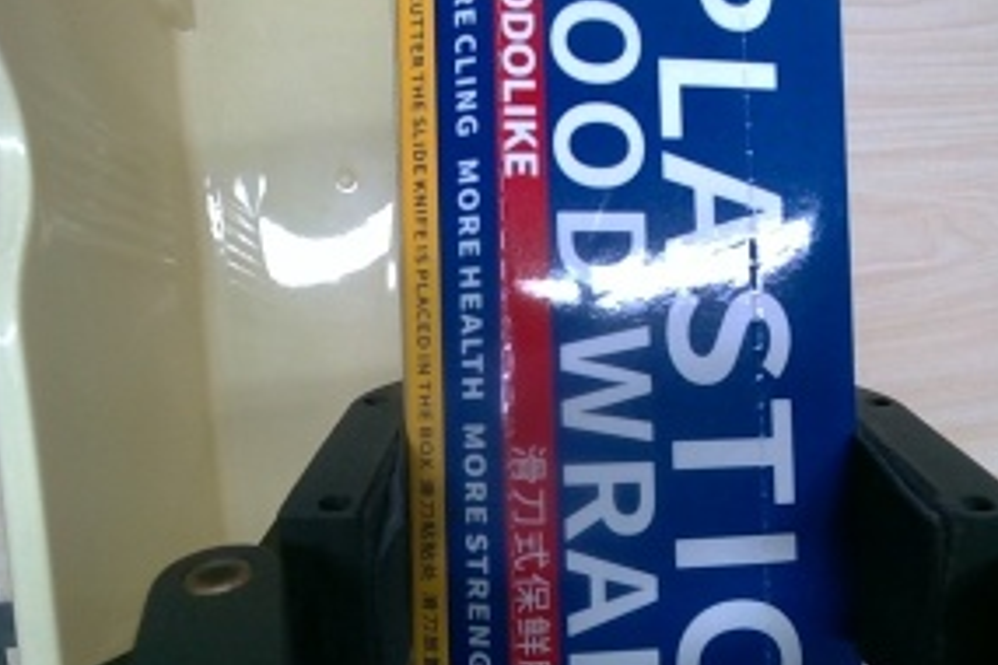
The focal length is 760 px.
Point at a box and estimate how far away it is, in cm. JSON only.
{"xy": [621, 145], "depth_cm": 8.7}
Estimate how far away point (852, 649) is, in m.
0.09
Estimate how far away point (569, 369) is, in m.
0.09
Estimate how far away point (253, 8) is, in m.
0.35
